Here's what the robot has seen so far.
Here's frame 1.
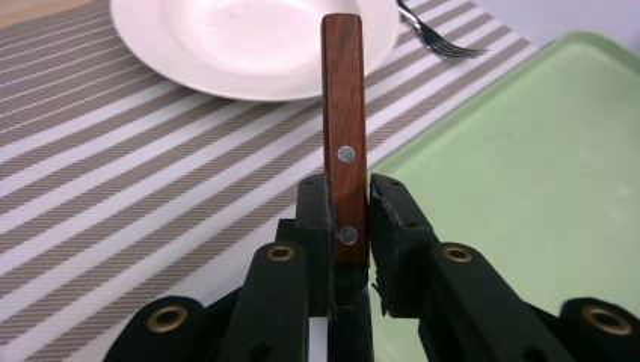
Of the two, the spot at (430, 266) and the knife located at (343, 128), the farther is the knife located at (343, 128).
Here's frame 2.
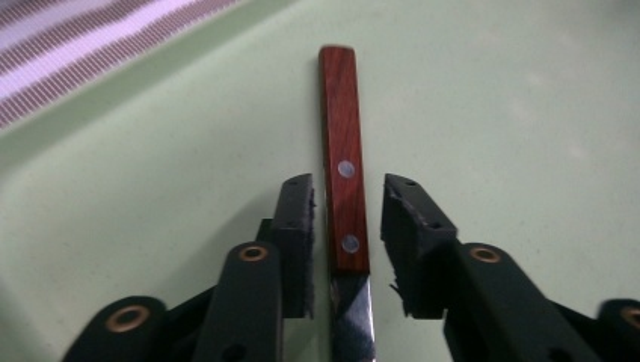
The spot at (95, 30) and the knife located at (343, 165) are 131 mm apart.
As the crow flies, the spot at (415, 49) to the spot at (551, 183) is 89 mm.
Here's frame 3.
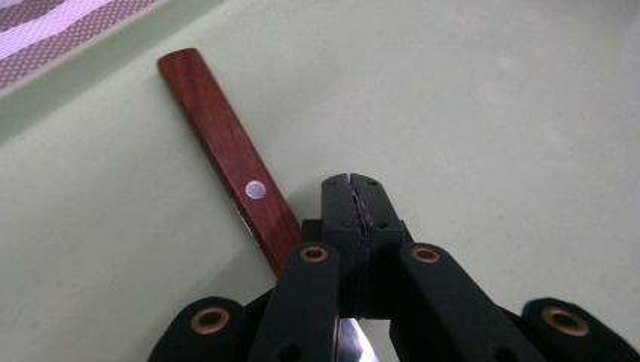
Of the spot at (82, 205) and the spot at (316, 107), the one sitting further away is the spot at (316, 107).
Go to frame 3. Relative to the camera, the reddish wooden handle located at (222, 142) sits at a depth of 111 mm.
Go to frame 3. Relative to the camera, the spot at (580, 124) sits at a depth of 151 mm.
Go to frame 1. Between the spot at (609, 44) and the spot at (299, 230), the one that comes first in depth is the spot at (299, 230).
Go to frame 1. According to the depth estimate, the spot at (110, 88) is 230 mm from the camera.
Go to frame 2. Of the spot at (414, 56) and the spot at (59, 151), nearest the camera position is the spot at (59, 151).
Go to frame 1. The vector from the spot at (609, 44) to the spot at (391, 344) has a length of 359 mm.
